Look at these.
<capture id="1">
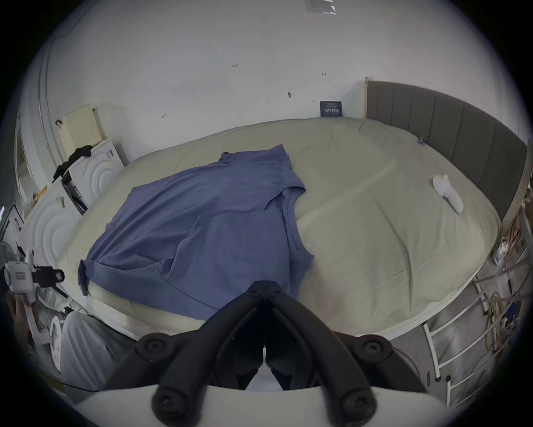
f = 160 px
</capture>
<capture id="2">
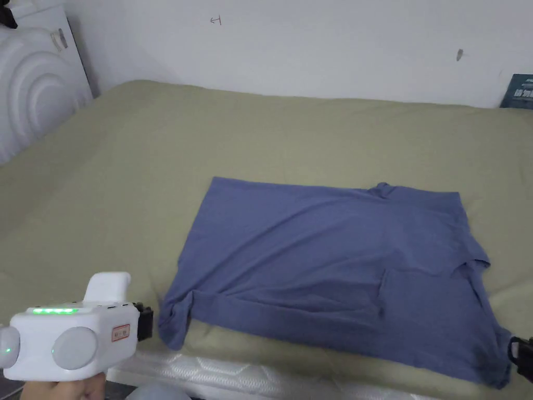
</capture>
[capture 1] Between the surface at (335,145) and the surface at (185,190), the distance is fifty-two centimetres.
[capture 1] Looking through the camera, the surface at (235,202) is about thirty-three centimetres away.
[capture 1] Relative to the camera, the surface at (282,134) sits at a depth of sixty-five centimetres.
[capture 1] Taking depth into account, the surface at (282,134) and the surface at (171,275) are sixty-eight centimetres apart.
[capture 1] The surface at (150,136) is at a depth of one hundred three centimetres.
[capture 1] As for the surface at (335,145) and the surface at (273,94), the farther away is the surface at (273,94).
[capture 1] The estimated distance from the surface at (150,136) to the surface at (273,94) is one hundred eight centimetres.
